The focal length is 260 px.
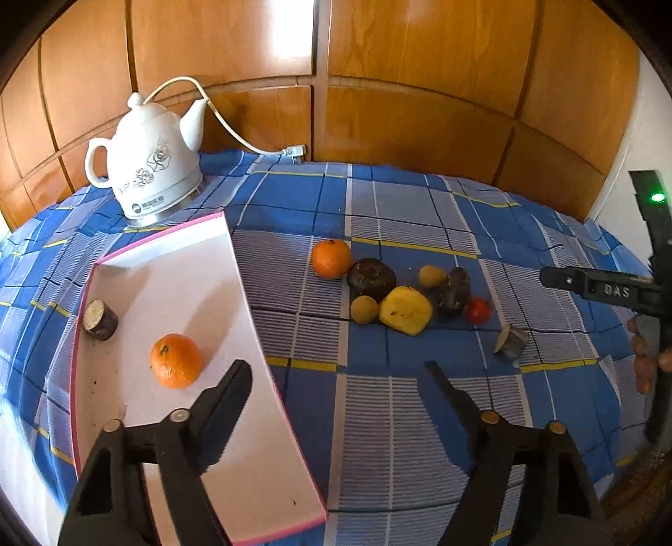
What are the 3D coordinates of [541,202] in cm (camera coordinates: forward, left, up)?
(45.9, -51.8, 22.5)

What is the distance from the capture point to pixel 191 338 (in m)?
0.198

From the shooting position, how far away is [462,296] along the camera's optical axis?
20.8 centimetres

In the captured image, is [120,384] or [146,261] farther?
[146,261]

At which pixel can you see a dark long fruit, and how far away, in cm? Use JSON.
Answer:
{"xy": [454, 291], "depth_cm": 20.9}

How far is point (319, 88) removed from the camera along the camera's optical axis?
1.126 ft

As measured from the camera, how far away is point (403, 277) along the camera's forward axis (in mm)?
266

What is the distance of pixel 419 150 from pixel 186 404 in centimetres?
52.4

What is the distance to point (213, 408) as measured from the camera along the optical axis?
7.3cm

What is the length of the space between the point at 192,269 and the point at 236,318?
8.8 centimetres

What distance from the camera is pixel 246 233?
28.7 centimetres

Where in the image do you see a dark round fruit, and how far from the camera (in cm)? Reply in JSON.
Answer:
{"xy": [372, 277], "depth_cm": 23.1}

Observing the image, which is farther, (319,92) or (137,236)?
(319,92)

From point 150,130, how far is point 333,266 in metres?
0.314

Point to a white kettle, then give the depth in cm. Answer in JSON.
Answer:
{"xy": [151, 177], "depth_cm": 26.0}

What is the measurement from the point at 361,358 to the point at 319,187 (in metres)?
0.269

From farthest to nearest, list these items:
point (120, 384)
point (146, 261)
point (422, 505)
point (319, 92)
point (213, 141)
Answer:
point (213, 141)
point (319, 92)
point (146, 261)
point (120, 384)
point (422, 505)

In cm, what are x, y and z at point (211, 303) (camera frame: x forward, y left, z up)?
(22.2, 11.4, -1.0)

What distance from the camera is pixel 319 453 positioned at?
152 millimetres

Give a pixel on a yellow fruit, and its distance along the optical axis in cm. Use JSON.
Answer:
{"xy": [405, 310], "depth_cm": 21.4}

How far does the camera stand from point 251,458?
0.472ft

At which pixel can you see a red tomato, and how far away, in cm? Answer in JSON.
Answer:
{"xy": [479, 310], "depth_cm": 22.1}
